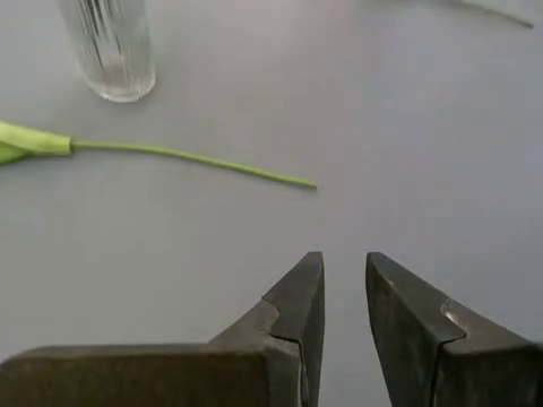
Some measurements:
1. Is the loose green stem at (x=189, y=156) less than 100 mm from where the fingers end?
No.
